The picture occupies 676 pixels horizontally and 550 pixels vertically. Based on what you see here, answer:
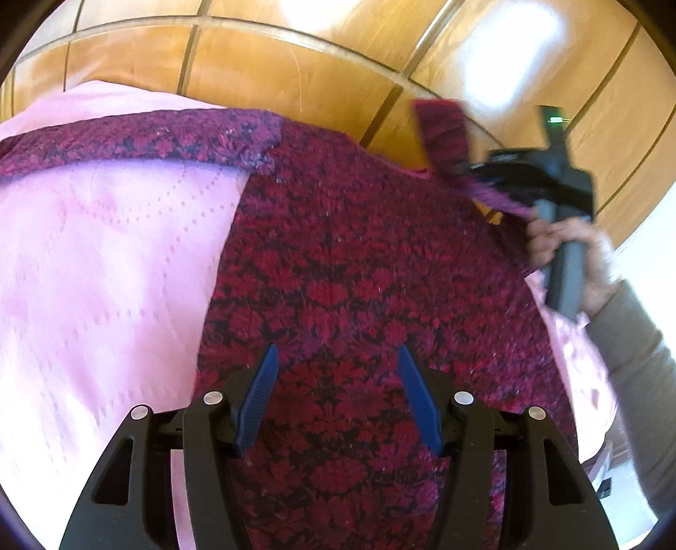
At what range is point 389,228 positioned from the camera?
0.828 ft

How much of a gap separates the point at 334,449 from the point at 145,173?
26.8cm

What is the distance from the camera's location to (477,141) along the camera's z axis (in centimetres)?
48.1

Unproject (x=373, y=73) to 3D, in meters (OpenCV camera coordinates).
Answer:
(0.065, -0.378, 0.383)

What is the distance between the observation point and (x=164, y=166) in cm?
19.8

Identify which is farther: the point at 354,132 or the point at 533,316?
the point at 354,132

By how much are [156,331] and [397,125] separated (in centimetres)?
53.4

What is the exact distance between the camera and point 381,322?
181 mm

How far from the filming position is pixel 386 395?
15.0 cm

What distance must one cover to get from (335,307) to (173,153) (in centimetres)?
19.2

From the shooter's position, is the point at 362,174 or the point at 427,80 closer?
the point at 362,174

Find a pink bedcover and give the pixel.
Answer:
(104,262)

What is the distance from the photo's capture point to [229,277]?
0.16 metres

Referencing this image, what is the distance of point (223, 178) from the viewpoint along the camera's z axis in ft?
0.73

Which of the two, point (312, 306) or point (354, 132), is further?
point (354, 132)

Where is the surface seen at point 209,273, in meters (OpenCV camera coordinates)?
(-0.087, -0.002, 0.163)

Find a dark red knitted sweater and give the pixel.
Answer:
(360, 262)

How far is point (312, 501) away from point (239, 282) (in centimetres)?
13.3

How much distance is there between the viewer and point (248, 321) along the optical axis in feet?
0.47
